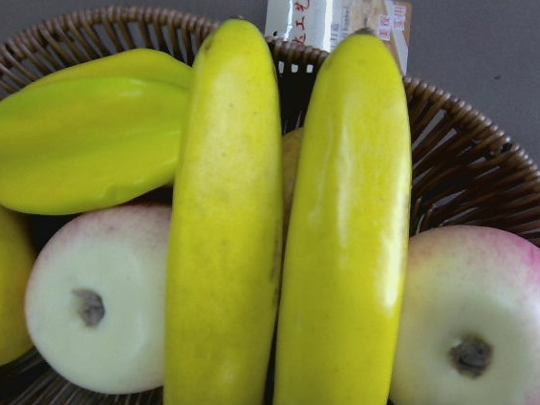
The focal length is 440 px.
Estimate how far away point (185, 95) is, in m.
0.166
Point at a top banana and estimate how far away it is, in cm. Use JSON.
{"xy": [348, 236], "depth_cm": 13.3}
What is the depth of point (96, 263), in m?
0.159
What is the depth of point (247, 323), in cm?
14.0
